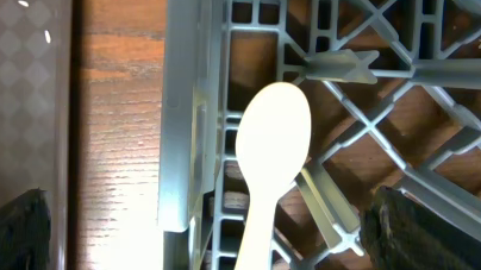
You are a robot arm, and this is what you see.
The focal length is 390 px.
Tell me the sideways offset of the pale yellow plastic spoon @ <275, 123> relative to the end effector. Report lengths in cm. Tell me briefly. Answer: Around 3.2cm right.
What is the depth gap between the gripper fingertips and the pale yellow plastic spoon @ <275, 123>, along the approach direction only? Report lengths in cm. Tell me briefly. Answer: About 7.7cm.
